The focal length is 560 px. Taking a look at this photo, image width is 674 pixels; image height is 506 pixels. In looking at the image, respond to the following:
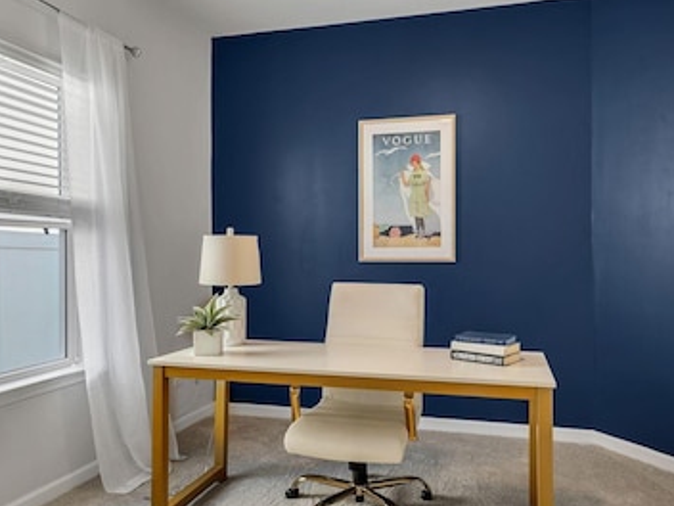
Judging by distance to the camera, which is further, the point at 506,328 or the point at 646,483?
the point at 506,328

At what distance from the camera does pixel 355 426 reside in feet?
7.92

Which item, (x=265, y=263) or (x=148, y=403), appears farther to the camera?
(x=265, y=263)

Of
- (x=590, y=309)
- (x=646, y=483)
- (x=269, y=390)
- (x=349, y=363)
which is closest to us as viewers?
(x=349, y=363)

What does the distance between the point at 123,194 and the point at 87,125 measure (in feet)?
1.26

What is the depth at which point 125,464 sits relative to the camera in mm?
2895

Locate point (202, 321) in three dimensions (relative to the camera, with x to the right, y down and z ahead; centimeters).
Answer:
(-60, 30, 251)

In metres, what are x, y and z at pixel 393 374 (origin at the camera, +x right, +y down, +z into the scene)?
(0.21, 0.46, 2.11)

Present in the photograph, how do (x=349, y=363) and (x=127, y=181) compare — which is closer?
(x=349, y=363)

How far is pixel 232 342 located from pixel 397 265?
1.51 meters

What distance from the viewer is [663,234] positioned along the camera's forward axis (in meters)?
3.08

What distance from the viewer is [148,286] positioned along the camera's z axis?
330 cm

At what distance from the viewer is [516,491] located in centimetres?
276

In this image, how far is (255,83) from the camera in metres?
4.20

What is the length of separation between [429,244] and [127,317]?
6.39 ft

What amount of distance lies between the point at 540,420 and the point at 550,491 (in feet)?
0.82

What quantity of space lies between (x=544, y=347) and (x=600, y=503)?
1134mm

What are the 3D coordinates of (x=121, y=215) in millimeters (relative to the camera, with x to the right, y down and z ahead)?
(-1132, -195, 2987)

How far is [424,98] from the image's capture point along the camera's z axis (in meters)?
3.80

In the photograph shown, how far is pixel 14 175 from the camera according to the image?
8.65ft

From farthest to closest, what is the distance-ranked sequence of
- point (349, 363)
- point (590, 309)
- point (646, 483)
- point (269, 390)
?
point (269, 390)
point (590, 309)
point (646, 483)
point (349, 363)

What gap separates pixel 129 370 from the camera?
297cm

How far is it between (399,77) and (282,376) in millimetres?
2423
